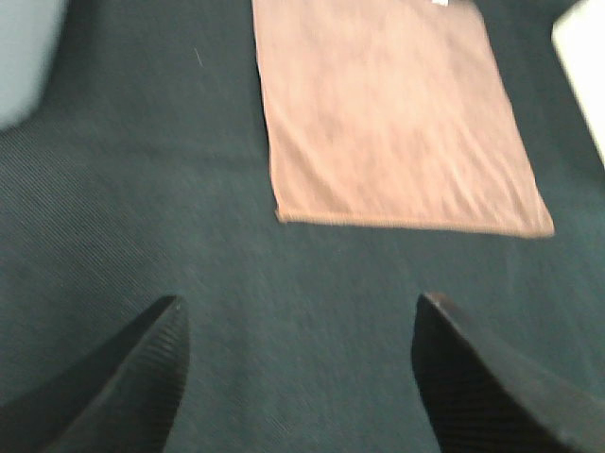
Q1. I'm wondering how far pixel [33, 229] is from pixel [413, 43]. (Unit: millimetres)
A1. ~417 mm

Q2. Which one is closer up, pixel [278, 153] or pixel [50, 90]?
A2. pixel [50, 90]

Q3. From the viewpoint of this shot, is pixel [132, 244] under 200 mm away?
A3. no

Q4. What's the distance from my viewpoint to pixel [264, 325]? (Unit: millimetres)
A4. ~323 mm

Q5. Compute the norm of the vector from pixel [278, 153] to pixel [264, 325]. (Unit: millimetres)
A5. ~138 mm

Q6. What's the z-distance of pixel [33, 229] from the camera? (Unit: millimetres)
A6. ~276 mm

